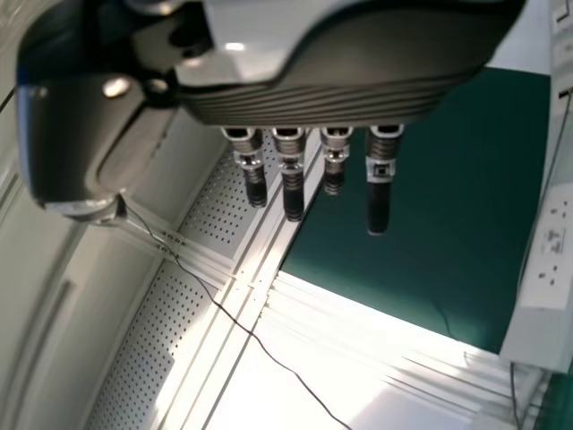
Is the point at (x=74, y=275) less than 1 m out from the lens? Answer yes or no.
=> yes
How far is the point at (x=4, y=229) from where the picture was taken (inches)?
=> Its depth is about 19.7 in.
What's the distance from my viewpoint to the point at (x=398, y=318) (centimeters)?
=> About 56.9 cm from the camera.
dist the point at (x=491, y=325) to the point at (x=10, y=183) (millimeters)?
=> roughly 908 mm
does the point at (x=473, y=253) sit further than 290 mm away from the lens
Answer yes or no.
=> yes
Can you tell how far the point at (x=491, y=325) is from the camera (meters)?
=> Maybe 0.497 m.
